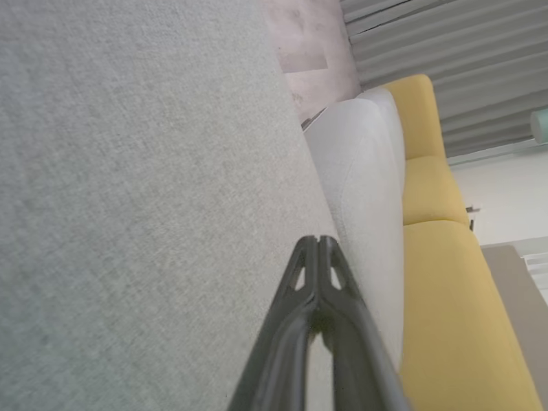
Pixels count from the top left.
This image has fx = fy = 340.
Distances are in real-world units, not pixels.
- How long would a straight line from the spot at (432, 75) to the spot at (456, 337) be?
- 288.7 cm.
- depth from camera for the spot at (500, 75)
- 288.4 cm.
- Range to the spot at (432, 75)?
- 307.6 cm.
